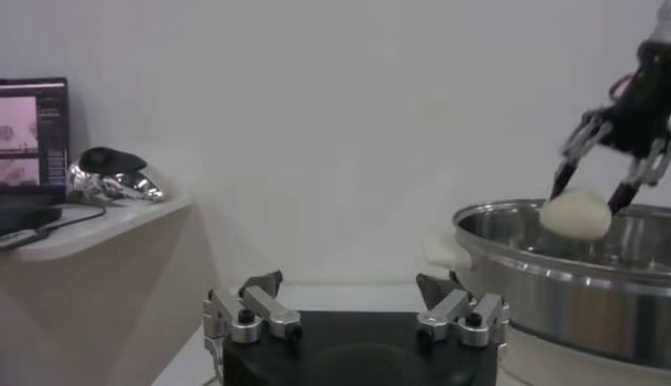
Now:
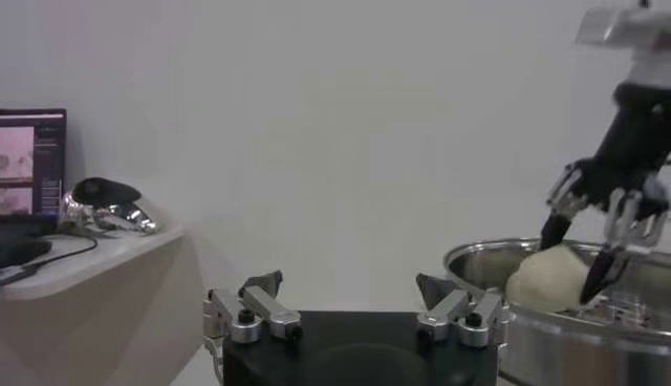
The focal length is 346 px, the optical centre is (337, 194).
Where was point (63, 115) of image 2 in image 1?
[64, 84]
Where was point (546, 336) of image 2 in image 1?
[557, 284]
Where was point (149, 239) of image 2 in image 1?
[156, 207]
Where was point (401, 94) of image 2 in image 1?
[407, 57]
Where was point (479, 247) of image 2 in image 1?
[489, 207]
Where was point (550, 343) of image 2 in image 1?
[561, 290]
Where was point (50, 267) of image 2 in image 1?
[62, 232]
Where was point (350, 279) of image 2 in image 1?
[357, 245]
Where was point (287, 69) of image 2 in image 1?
[291, 32]
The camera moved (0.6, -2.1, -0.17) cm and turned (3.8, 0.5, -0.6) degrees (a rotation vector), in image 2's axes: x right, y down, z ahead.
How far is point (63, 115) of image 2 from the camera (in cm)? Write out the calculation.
In image 1: (64, 84)
Lens distortion: small
With the camera's turn undone = (64, 84) rotated by (-3.8, -0.5, 0.6) degrees = (65, 105)
Parallax in y = 105 - 115 = -10 px
Pixels from centre = 105 - 194 = -89 px
Depth = (focal length * move down - pixels from centre * move ahead) / parallax = (346 * (-2.1) - (-89) * (-0.17)) / (-10) = (-726.6 - 15.13) / (-10) = -741.73 / (-10) = 74.2 cm
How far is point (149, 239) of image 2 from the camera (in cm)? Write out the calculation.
In image 1: (156, 207)
Lens distortion: small
With the camera's turn undone = (156, 207) rotated by (-3.8, -0.5, 0.6) degrees = (151, 228)
Parallax in y = 228 - 239 = -11 px
Pixels from centre = 228 - 194 = 34 px
Depth = (focal length * move down - pixels from centre * move ahead) / parallax = (346 * (-2.1) - 34 * (-0.17)) / (-11) = (-726.6 - (-5.78)) / (-11) = -720.82 / (-11) = 65.5 cm
